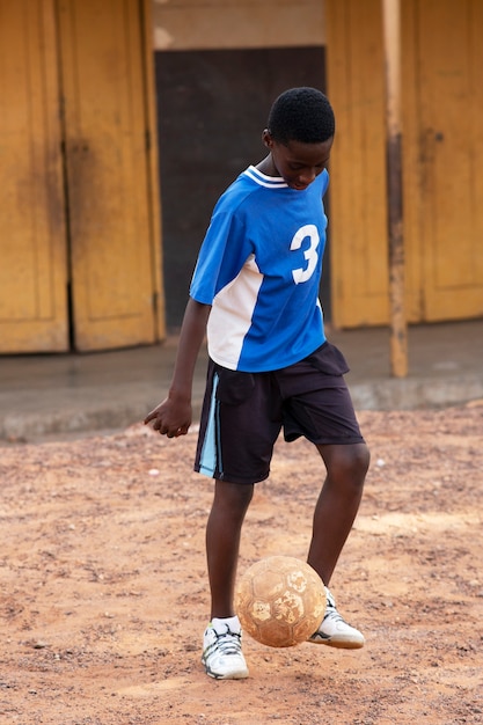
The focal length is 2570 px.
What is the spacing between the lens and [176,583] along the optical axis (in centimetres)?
986

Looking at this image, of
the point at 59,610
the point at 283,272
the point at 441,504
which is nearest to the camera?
the point at 283,272

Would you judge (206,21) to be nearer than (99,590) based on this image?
No

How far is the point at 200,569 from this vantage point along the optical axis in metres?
10.2

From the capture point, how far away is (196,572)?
10086 millimetres

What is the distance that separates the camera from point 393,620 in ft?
29.7

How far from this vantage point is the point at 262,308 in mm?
7762

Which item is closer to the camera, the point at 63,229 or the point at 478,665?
the point at 478,665

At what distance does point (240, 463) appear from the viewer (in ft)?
25.7

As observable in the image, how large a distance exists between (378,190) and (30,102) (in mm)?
3230

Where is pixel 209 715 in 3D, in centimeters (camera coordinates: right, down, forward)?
(-9, 100, 732)

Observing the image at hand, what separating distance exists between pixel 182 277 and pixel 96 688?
479 inches

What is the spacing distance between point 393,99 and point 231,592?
27.5 feet

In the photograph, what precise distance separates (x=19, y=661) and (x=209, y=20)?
37.4ft

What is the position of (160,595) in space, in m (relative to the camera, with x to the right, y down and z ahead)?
(-0.30, 0.87, 9.59)

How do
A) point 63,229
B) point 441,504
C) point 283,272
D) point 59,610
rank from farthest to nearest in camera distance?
point 63,229
point 441,504
point 59,610
point 283,272

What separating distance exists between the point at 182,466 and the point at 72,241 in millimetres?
6254

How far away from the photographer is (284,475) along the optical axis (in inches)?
509

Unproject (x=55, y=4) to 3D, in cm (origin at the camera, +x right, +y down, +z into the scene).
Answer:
(-135, -260, 1870)

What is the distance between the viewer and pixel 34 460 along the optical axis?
13.7 metres

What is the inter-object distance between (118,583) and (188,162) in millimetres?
10059

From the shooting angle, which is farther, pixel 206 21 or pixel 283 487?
pixel 206 21

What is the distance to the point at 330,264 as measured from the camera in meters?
20.6
